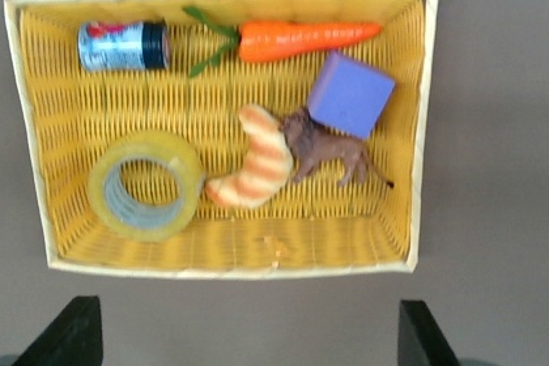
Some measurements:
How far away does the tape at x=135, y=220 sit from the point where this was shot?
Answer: I'd estimate 54.6 cm.
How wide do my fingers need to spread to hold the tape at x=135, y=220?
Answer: Roughly 10.9 cm.
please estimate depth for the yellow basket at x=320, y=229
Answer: Depth: 56.1 cm.
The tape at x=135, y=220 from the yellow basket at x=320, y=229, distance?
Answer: About 20.2 cm, straight-line.
